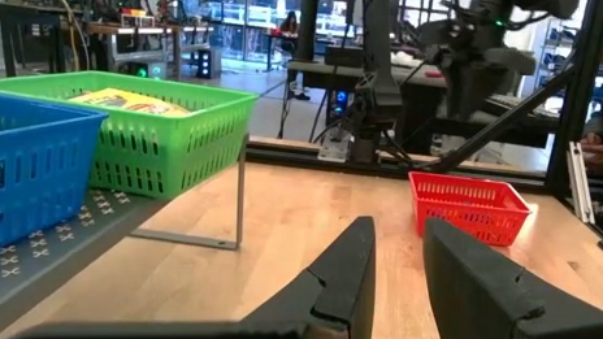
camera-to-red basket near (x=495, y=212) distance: 21 in.
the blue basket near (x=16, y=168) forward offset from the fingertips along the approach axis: 3 in.
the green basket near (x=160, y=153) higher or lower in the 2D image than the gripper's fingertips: Higher.
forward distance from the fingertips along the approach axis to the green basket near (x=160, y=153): 5 in.
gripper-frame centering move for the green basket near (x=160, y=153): Left by 5 in, then down by 1 in.
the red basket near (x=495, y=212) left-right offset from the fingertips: Right by 6 in.
